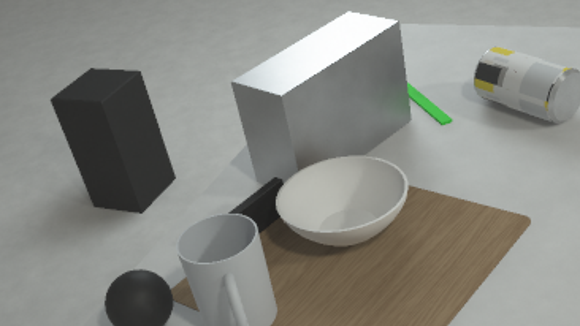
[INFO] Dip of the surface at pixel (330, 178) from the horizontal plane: 56°
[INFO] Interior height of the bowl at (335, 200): 0.044 meters
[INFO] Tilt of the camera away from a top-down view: 59°
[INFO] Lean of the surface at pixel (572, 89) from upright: 0°
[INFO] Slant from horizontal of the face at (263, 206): 89°
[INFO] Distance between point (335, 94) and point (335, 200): 0.119 meters
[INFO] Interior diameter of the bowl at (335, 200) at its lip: 0.131 meters
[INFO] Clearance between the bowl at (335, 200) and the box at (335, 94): 0.012 meters
